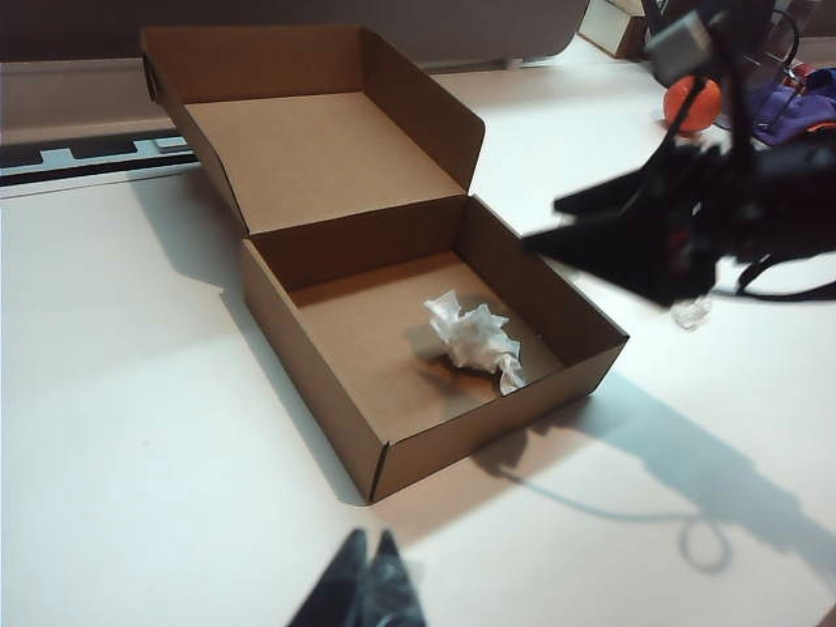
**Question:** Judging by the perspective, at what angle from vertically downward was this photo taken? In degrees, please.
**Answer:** 47

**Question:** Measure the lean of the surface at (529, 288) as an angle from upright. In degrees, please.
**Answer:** 0

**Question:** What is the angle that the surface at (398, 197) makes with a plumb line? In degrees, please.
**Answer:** 89

